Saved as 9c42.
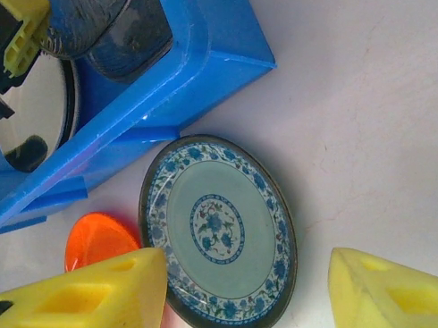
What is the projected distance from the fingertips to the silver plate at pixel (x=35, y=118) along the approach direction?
about 28 cm
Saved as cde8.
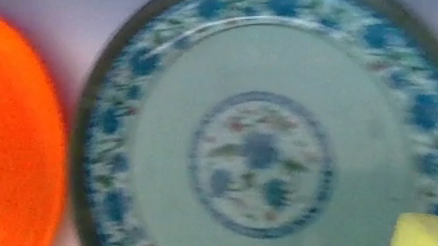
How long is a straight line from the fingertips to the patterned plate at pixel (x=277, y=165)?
about 11 cm
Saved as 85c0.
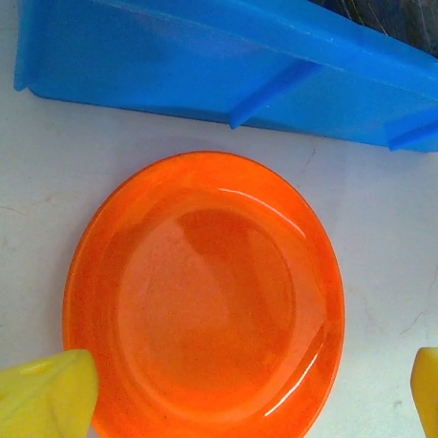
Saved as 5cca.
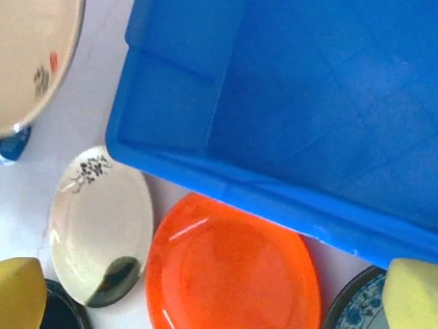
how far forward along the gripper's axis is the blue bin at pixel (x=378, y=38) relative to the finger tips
about 20 cm
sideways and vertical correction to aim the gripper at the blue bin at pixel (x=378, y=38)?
11 cm right, then 1 cm up
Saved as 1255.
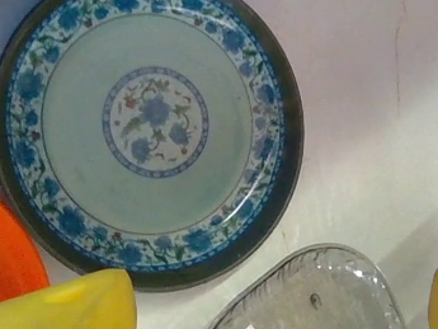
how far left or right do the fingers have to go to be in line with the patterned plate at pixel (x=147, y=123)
6 cm left
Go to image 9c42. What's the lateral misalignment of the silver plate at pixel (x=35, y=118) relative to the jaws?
23 cm left
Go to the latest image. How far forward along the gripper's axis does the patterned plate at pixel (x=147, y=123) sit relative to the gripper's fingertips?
about 14 cm
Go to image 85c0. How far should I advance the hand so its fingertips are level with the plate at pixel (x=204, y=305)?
about 8 cm
